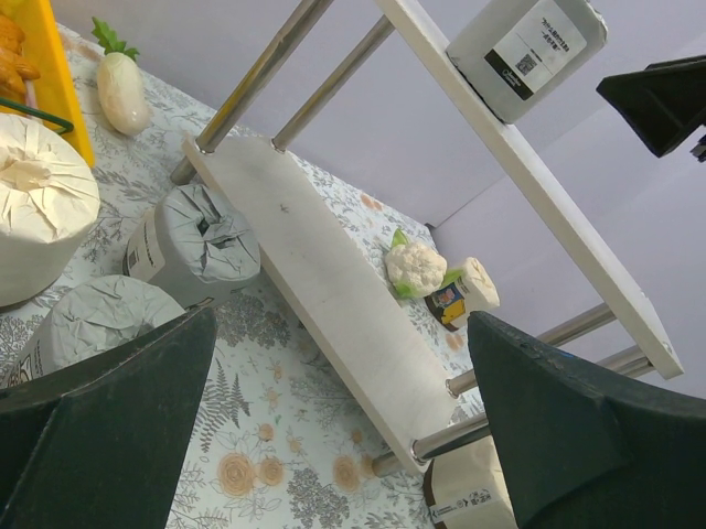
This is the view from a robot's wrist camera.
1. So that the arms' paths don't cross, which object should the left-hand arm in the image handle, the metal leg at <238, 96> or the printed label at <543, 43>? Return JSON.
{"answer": "the metal leg"}
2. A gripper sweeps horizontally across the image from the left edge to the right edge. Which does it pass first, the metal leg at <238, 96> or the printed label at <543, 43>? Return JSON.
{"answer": "the metal leg"}
